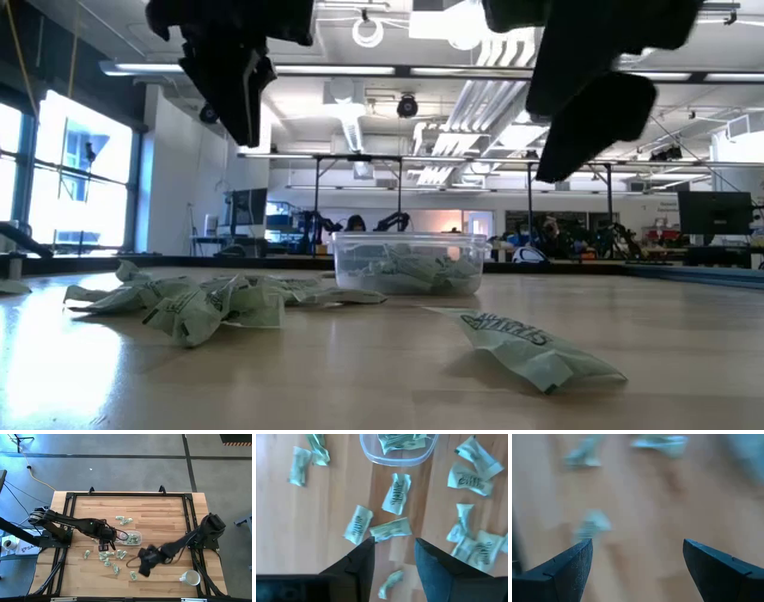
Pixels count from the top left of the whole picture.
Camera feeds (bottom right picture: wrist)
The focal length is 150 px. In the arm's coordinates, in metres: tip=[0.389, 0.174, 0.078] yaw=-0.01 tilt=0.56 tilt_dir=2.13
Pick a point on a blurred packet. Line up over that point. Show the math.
Blurred packet: at (592, 525)
Spot straight below the gripper: (656, 540)
Offset right in the picture ≈ -0.085 m
Offset up in the picture ≈ 0.019 m
Picture right, in the arm's axes = (cos(yaw), sin(yaw)) = (cos(-0.01), sin(-0.01)) = (1.000, -0.010)
Picture up, in the arm's axes = (-sin(yaw), cos(yaw)) = (0.010, 1.000)
Move = offset right · picture right + offset up · picture up = -0.085 · (1.000, -0.010) + 0.019 · (0.010, 1.000) = (-0.085, 0.020) m
Goal = tip + move = (0.389, 0.174) + (-0.085, 0.020) = (0.304, 0.194) m
Distance to move = √((-0.085)² + 0.020²) = 0.087 m
Lined up before moving (within 0.02 m)? 0.087 ≥ 0.02, so no
